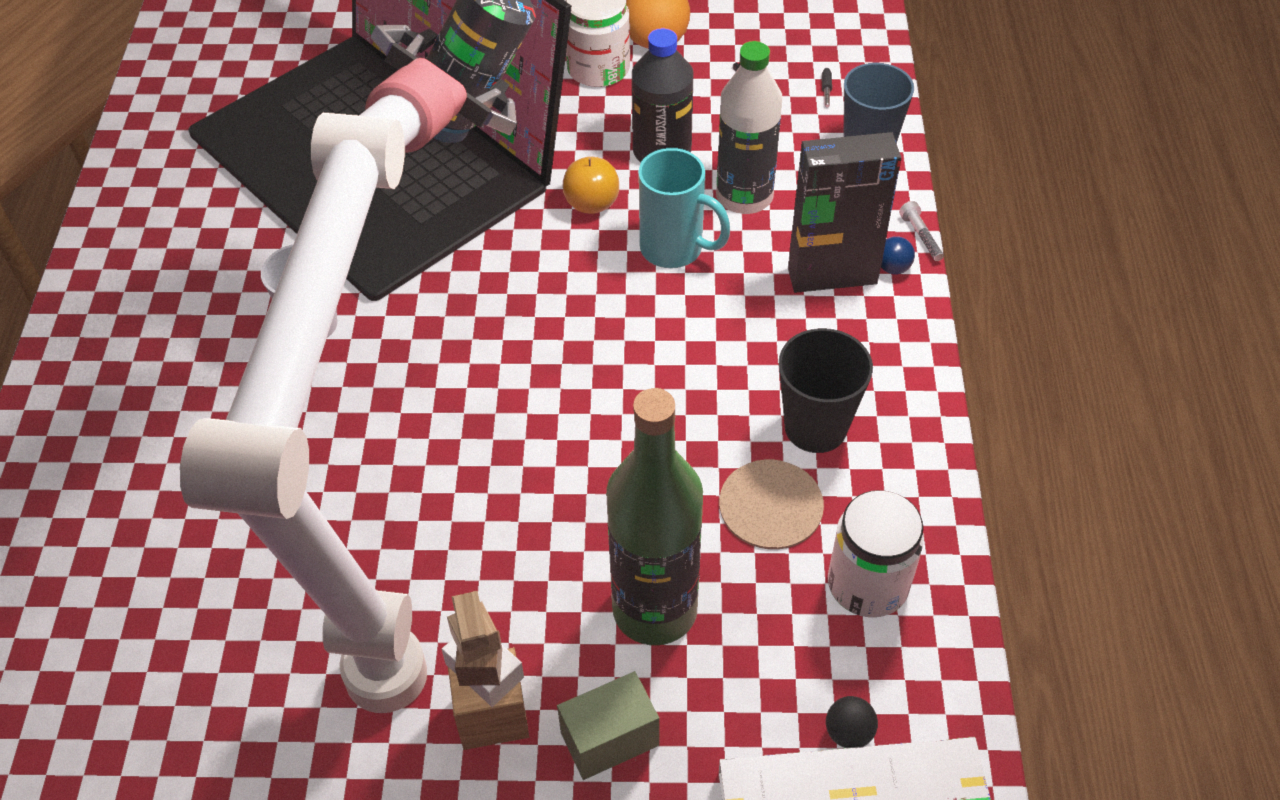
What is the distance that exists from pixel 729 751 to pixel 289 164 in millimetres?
834

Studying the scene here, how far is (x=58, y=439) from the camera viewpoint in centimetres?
135.1

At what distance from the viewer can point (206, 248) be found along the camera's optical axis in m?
1.501

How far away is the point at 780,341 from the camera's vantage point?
1.415 metres

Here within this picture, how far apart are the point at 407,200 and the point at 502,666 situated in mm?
625

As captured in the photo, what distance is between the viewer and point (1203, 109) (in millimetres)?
2519

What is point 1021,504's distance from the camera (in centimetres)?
201.6

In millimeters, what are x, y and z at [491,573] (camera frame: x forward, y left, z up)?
(1256, 134, -157)

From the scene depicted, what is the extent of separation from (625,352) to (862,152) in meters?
0.307

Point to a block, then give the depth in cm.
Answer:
(470, 621), 102.8 cm

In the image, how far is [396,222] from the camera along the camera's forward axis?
150.5cm

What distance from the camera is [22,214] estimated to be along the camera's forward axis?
2388 mm

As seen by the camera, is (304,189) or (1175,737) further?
(1175,737)

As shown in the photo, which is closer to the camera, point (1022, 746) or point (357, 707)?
point (357, 707)

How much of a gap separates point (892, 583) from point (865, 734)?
129 millimetres

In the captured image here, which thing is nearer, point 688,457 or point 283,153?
point 688,457

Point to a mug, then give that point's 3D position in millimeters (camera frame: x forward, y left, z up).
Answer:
[675, 213], at (1411, -36, 189)

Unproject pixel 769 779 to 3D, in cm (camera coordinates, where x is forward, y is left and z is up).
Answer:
(111.0, -10.4, -30.3)

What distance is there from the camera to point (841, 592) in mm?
1212
